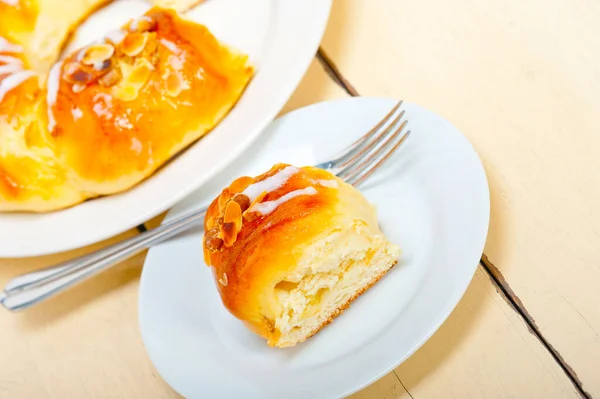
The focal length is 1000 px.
For the fork tine near (364, 138) versus the golden brown pastry near (293, 250), the deeper object is the fork tine.
Given the white icing glaze near (281, 200) and the spot at (114, 54), the farther one from the lens is the spot at (114, 54).
Relative to the camera, the spot at (260, 65) sits at a depth of fifty-two centimetres.
